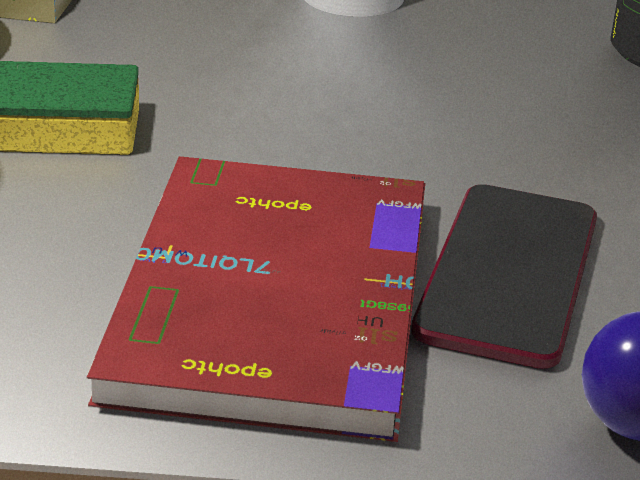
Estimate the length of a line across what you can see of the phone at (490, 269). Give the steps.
Actual size ≈ 7.3 cm
Endpoints: (438, 257), (577, 291)
Size in the image = √((577 - 438)² + (291 - 257)²) = 143 px
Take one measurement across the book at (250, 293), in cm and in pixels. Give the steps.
Actual size ≈ 13.7 cm
Endpoints: (127, 280), (411, 311)
Size in the image = √((411 - 127)² + (311 - 280)²) = 286 px
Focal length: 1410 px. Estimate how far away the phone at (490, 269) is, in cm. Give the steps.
Depth = focal length × actual size / size in the image = 1410 × 7.3 / 143 = 72.0 cm
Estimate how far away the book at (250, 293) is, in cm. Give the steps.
Depth = focal length × actual size / size in the image = 1410 × 13.7 / 286 = 67.5 cm
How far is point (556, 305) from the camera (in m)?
0.694
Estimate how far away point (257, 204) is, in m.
0.745
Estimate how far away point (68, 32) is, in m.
0.954
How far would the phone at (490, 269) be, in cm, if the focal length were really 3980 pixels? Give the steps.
Depth = focal length × actual size / size in the image = 3980 × 7.3 / 143 = 203.2 cm
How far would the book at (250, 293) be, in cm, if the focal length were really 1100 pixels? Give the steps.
Depth = focal length × actual size / size in the image = 1100 × 13.7 / 286 = 52.7 cm
